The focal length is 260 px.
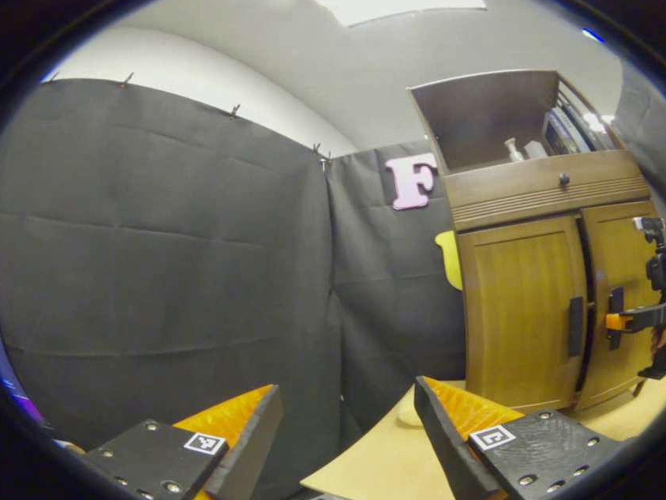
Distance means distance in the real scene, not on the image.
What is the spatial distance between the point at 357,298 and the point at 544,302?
789 mm

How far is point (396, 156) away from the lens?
1.098 metres

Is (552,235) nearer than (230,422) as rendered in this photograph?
No

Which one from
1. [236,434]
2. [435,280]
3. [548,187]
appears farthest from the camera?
[435,280]

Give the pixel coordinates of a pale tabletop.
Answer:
[390,460]

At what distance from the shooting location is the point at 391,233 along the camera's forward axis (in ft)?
3.465

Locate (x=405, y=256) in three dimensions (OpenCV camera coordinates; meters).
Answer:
(0.304, 0.029, 1.018)

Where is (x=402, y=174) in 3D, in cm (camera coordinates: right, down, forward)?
(31.3, -39.6, 107.8)

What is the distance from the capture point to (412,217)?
3.371 feet

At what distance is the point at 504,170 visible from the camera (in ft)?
1.342

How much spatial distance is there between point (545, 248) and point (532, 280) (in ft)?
0.250

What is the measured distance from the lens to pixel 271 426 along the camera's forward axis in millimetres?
110

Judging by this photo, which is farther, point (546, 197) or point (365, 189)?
point (365, 189)

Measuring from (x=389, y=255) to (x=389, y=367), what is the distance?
1.854 feet

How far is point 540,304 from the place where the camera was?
35.7cm

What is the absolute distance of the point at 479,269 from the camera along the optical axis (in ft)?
1.393

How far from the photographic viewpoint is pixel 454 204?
45.9 centimetres

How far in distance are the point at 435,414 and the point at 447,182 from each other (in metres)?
0.495
